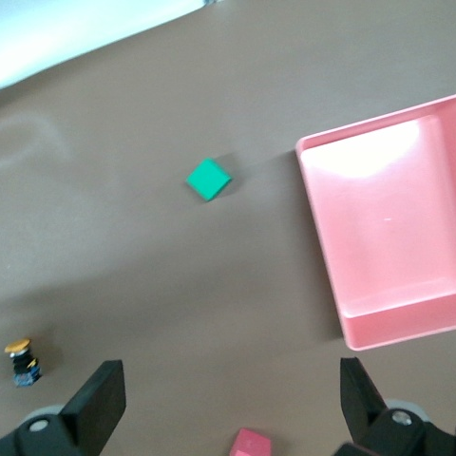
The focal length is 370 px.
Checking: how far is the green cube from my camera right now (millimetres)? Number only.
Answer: 572
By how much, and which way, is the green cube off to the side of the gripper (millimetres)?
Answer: 59 to the left
